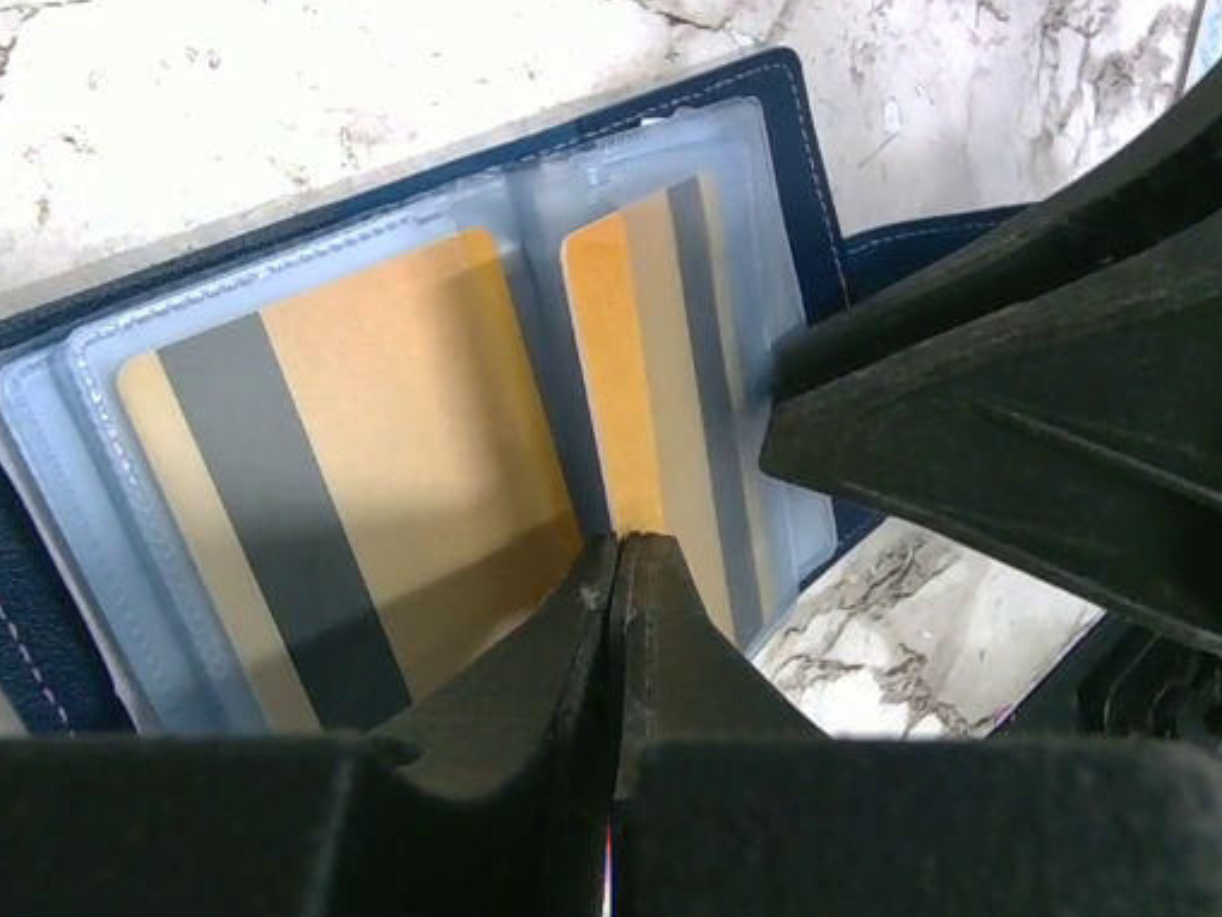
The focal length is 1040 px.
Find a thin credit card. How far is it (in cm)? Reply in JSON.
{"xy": [344, 435], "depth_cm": 13.5}
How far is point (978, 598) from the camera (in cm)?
27.0
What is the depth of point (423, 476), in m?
0.144
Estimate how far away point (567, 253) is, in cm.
15.2
